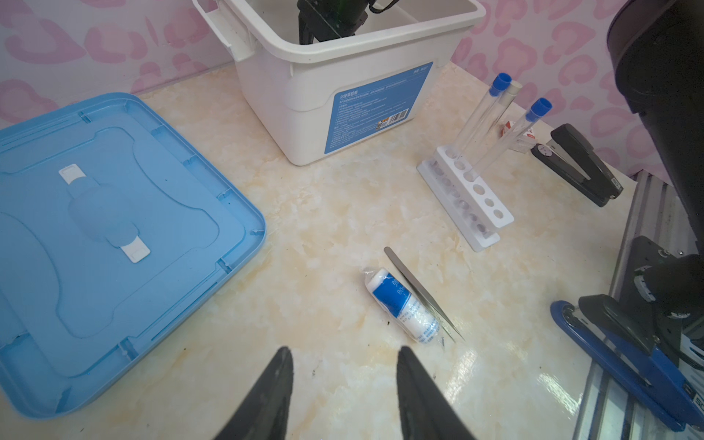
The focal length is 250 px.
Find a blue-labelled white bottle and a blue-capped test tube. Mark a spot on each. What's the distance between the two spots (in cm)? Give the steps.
Blue-labelled white bottle: at (392, 295), depth: about 27.2 cm
Blue-capped test tube: at (502, 80), depth: about 26.9 cm
Difference across the image: about 25.2 cm
Depth difference = 27.2 - 26.9 = 0.3 cm
Straight-line distance = sqrt(difference across the image^2 + depth difference^2) = sqrt(25.2^2 + 0.3^2) = 25.2 cm
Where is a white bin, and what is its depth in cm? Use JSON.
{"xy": [331, 92], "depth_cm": 28.4}
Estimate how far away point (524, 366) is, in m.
0.287
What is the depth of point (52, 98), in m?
0.355
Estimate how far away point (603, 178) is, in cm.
42.8
